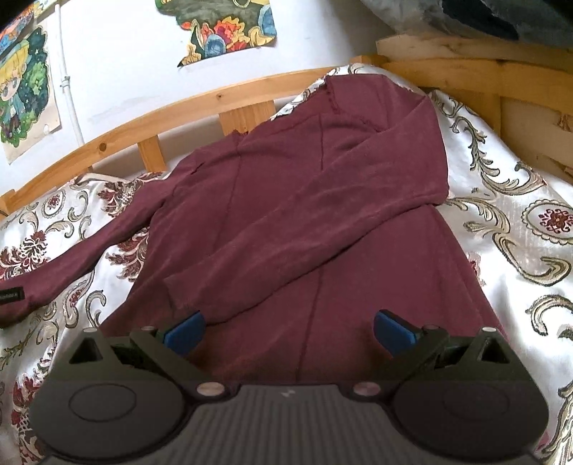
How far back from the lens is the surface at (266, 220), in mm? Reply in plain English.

The surface at (266, 220) lies at roughly 301 mm from the camera.

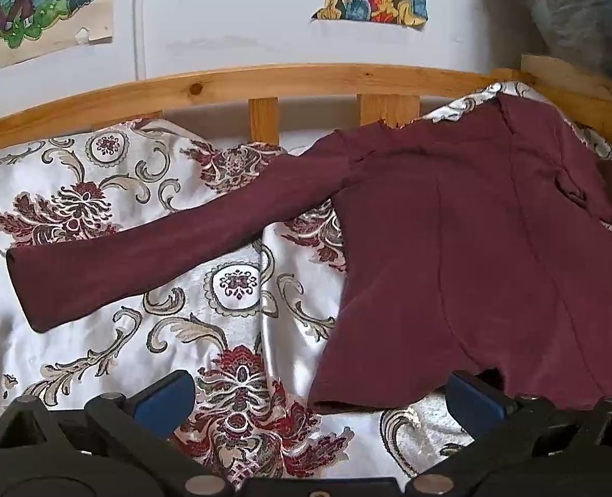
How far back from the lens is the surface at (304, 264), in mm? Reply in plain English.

The surface at (304, 264) lies at roughly 401 mm from the camera.

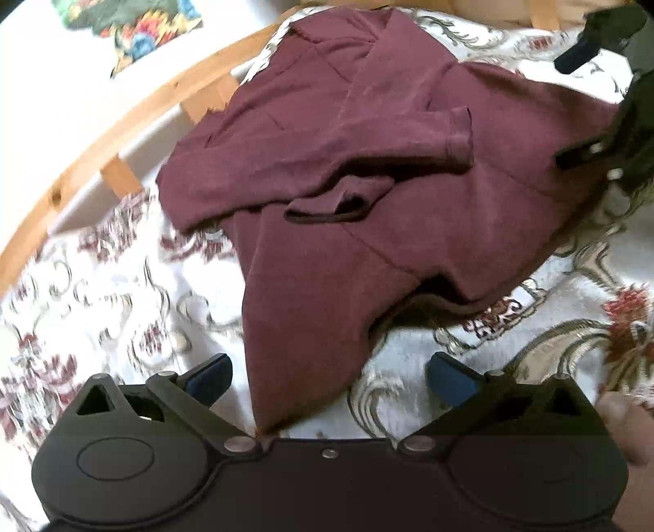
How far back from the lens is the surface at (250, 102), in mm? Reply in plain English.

The surface at (250, 102) lies at roughly 373 mm from the camera.

